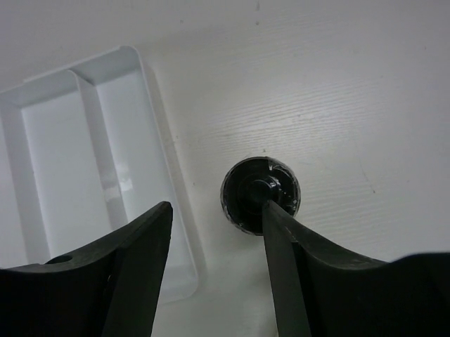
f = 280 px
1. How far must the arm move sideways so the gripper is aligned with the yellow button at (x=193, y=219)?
I can't tell, because I don't see any yellow button.
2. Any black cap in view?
Yes
